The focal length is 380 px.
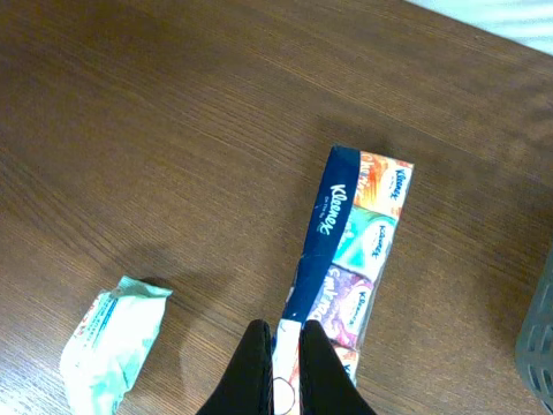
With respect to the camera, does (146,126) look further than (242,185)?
Yes

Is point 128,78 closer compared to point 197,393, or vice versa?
point 197,393

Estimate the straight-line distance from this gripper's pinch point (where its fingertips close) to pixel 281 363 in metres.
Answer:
0.202

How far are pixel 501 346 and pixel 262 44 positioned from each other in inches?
15.53

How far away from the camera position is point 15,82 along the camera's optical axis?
1.493 feet

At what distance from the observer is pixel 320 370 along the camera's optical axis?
0.067 m

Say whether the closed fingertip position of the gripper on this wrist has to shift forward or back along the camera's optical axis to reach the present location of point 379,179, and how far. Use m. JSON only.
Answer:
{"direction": "forward", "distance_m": 0.216}

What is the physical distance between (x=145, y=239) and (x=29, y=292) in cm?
12.4

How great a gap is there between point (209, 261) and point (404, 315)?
0.625 feet

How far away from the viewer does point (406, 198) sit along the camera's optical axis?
0.361 m

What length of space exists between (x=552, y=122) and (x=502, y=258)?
0.515 ft

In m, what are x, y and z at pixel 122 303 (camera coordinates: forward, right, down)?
(0.317, -0.127, 0.080)

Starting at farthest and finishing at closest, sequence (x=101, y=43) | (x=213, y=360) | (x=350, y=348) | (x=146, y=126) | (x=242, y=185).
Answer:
(x=101, y=43) → (x=146, y=126) → (x=242, y=185) → (x=213, y=360) → (x=350, y=348)

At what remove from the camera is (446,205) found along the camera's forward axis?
1.162 ft

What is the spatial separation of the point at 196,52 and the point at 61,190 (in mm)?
212

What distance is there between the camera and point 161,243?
378 mm

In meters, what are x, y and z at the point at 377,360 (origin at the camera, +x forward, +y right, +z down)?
(0.324, 0.089, 0.135)

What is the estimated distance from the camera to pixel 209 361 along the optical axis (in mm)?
342

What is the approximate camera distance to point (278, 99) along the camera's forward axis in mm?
409

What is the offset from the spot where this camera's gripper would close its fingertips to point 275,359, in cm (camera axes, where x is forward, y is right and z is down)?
(18.9, -0.6, 8.1)

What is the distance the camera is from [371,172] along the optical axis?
313 millimetres

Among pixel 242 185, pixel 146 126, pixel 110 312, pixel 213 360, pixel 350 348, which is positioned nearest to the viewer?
pixel 350 348

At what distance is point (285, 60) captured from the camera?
1.382ft

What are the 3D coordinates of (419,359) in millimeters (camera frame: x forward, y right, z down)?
(320, 126, 134)

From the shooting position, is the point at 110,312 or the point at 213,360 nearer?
the point at 110,312

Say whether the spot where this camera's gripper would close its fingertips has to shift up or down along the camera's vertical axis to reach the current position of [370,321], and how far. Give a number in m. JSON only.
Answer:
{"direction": "down", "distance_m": 0.069}

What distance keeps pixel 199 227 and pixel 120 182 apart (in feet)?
0.333
